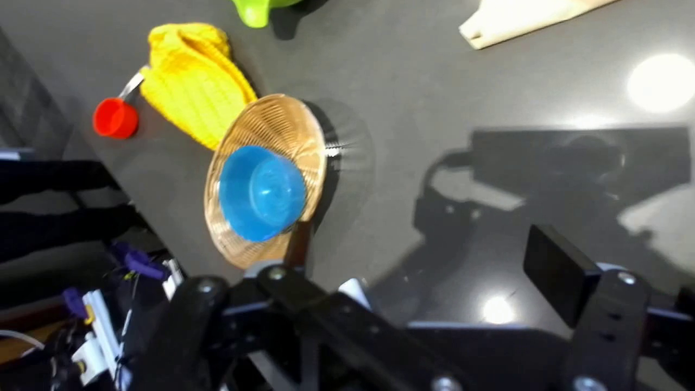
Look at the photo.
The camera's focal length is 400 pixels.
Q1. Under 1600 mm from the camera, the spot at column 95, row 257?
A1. Nope.

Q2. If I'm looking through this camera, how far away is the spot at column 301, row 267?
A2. 126 mm.

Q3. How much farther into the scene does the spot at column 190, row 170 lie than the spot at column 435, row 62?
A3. 187 mm.

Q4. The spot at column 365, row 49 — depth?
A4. 455 mm.

